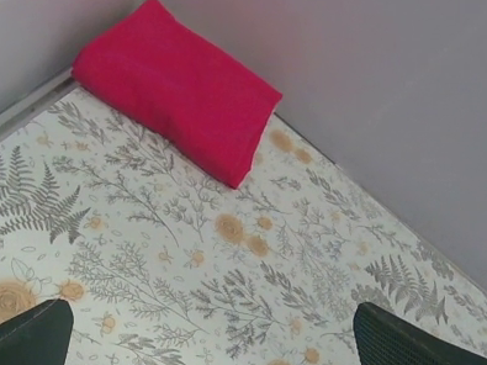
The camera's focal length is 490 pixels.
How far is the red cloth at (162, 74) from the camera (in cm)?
59.6
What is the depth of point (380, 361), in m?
0.13
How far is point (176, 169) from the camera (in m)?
0.58
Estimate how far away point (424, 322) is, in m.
0.67
